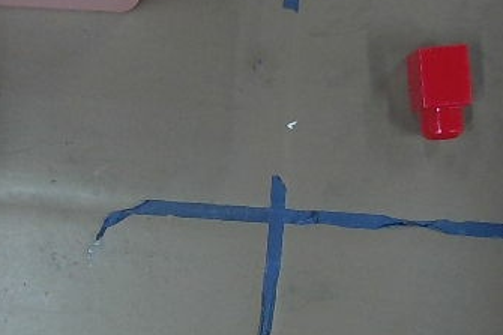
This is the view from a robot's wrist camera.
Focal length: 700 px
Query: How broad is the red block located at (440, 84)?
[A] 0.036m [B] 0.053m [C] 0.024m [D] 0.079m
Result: A
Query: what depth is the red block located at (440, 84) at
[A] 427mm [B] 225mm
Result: A
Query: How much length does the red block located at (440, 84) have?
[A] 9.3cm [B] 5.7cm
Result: B
